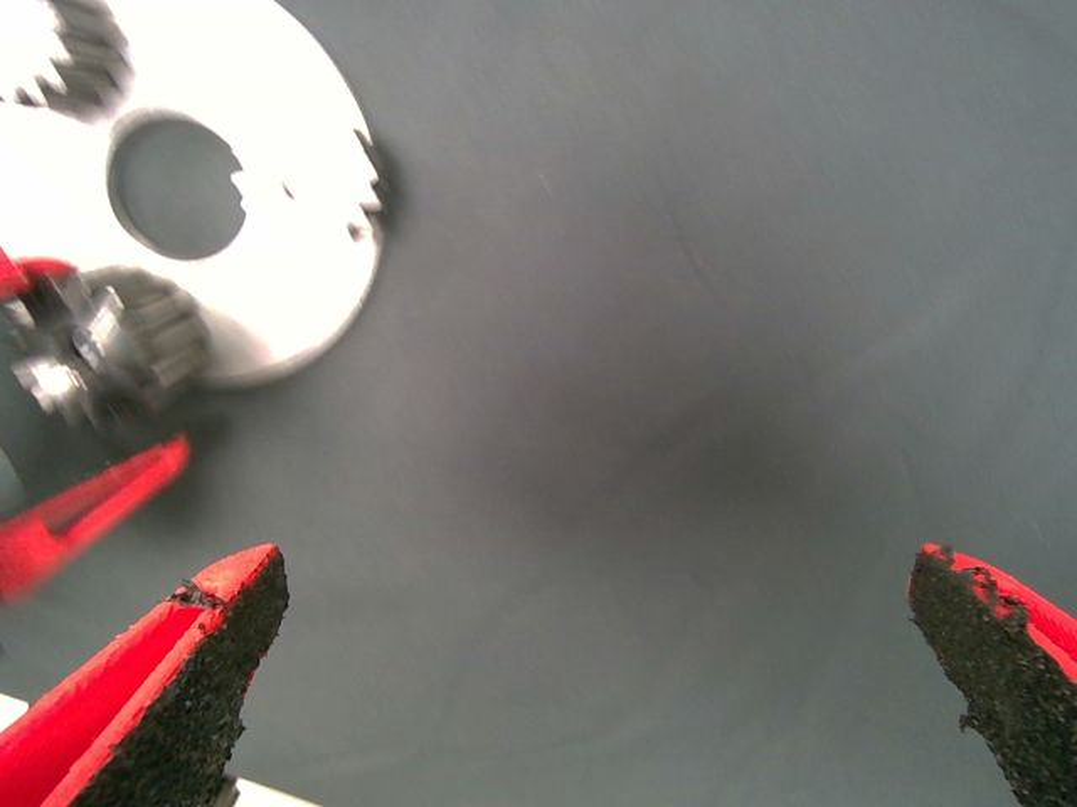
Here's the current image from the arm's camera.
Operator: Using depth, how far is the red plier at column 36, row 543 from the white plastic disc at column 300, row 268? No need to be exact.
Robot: 11 cm
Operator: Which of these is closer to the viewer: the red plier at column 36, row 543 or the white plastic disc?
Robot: the red plier
